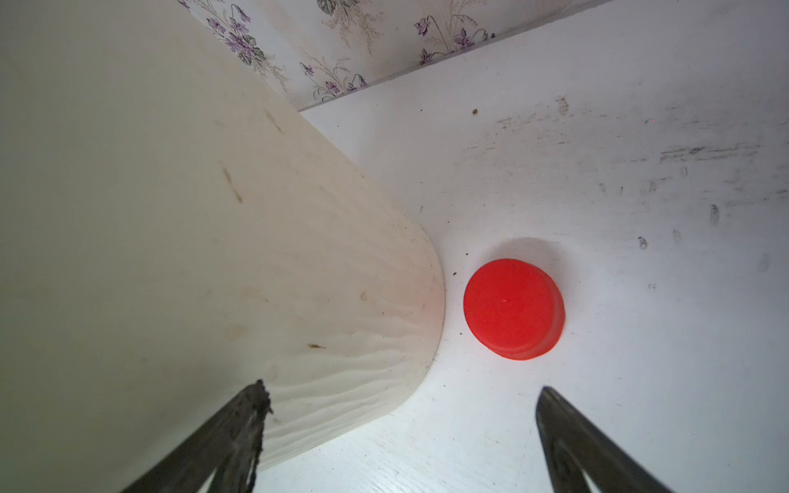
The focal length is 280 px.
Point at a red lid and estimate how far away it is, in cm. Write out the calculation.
Location: (513, 305)
Edges: (499, 354), (529, 264)
Apparent size = √((529 - 499)² + (354 - 264)²) = 95 px
Actual size ≈ 6.4 cm
Distance from the camera = focal length × actual size / apparent size = 280 × 6.4 / 95 = 18.9 cm
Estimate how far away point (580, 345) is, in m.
0.195
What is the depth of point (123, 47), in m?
0.075
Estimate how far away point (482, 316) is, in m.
0.207
